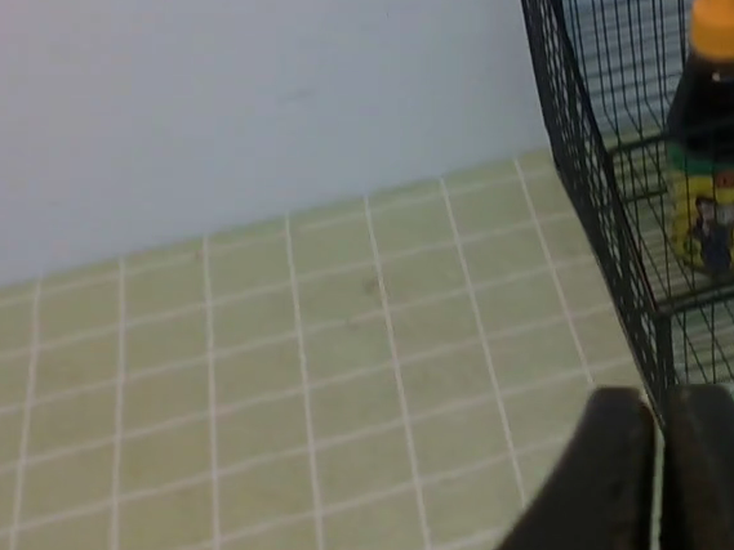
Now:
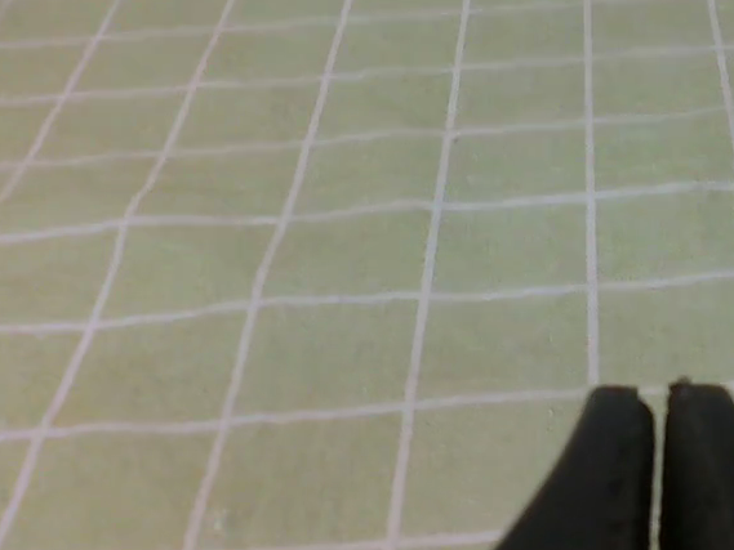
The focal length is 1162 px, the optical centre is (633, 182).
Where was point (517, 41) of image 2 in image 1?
[351, 413]
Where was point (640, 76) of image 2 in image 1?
[445, 434]
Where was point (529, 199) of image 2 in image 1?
out of view
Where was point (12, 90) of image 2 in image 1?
out of view
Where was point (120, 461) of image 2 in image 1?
out of view
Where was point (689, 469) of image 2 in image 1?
on the gripper
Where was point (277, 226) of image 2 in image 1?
out of view
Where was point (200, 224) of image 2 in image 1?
out of view
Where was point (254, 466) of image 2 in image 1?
out of view
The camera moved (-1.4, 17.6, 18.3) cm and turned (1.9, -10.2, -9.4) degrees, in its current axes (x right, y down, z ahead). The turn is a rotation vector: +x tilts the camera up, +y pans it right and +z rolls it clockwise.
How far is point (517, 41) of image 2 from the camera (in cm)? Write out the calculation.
Match in image 1: (351, 413)
Lens distortion: small
Corrected for the turn = (351, 413) rotated by (-1.9, 10.2, 9.4) degrees = (525, 414)
Shift in y = 414 - 41 = 373 px
Pixels from centre = 414 - 182 = 232 px
Depth = (focal length * move down - pixels from centre * move ahead) / shift = (1162 * 17.6 - 232 * 18.3) / 373 = (20451.2 - 4245.6) / 373 = 16205.6 / 373 = 43.4 cm
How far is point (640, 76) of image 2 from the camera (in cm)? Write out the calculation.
Match in image 1: (445, 434)
Lens distortion: small
Corrected for the turn = (445, 434) rotated by (-1.9, 10.2, 9.4) degrees = (611, 453)
Shift in y = 453 - 76 = 377 px
Pixels from centre = 453 - 182 = 271 px
Depth = (focal length * move down - pixels from centre * move ahead) / shift = (1162 * 17.6 - 271 * 18.3) / 377 = (20451.2 - 4959.3) / 377 = 15491.9 / 377 = 41.1 cm
